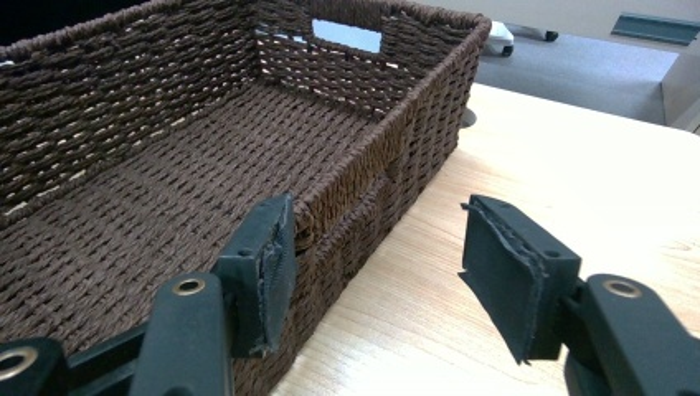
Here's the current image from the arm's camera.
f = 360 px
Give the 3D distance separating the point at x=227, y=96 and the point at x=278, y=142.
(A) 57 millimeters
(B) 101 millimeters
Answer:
B
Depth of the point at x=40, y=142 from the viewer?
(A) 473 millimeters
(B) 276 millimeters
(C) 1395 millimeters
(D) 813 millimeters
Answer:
B
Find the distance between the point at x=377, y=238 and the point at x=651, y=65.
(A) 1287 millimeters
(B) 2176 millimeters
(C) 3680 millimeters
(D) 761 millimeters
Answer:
B
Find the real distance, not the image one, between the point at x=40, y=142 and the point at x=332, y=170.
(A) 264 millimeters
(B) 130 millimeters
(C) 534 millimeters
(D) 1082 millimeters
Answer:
A
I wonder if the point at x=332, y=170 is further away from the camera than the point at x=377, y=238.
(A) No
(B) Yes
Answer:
A
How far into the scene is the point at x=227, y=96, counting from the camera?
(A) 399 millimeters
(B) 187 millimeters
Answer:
A
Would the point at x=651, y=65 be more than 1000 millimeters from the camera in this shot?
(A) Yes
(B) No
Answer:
A
